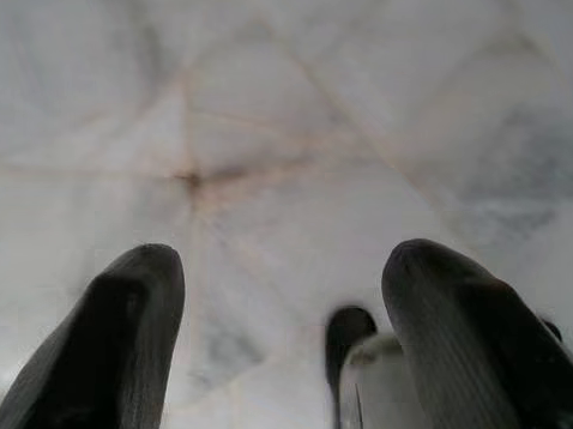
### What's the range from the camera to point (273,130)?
684 millimetres.

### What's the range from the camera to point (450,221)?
668 millimetres.

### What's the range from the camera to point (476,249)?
664 millimetres.

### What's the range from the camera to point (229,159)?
680 millimetres.

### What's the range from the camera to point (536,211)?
669 millimetres.

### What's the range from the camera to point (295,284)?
661 millimetres.

